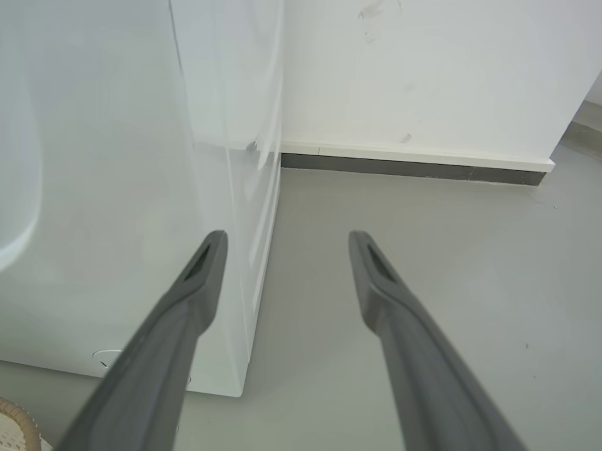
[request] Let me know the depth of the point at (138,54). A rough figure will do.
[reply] 121 mm.
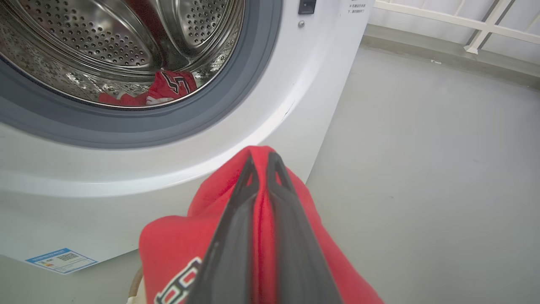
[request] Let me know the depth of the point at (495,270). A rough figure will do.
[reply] 507 mm.
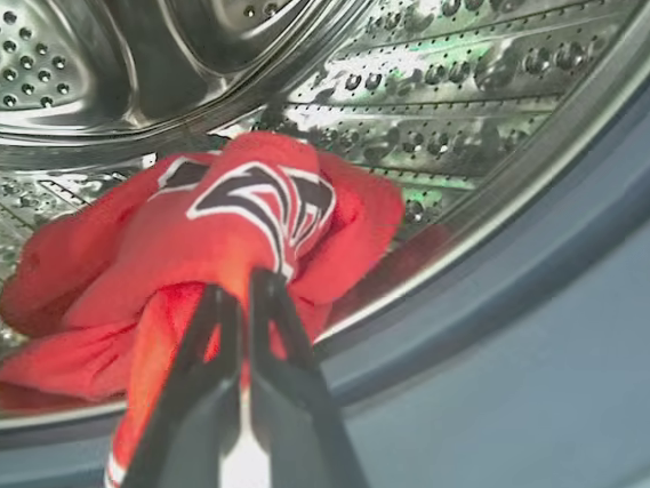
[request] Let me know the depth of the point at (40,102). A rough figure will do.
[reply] 421 mm.
